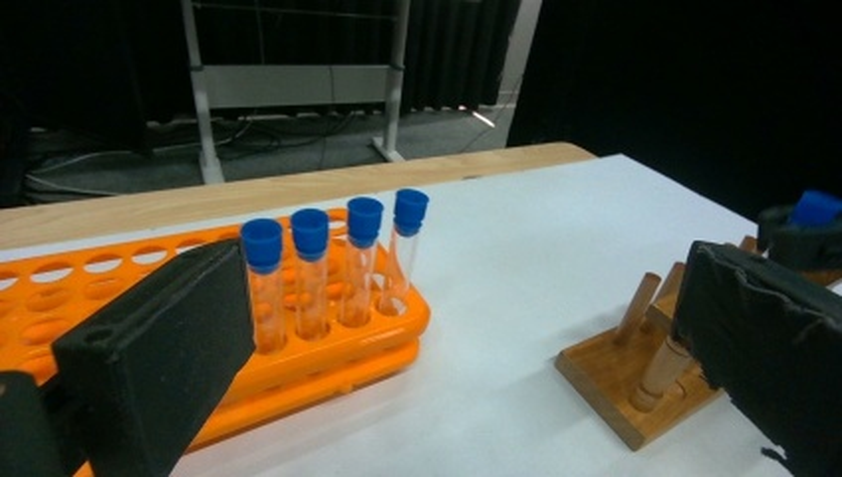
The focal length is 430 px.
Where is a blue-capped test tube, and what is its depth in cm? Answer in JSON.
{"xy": [308, 221], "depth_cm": 18.3}
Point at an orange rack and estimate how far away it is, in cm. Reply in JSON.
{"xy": [56, 287], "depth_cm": 21.9}
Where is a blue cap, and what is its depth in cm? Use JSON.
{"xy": [261, 231], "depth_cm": 17.1}
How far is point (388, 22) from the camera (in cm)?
204.0
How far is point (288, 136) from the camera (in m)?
1.97
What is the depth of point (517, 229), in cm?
42.1
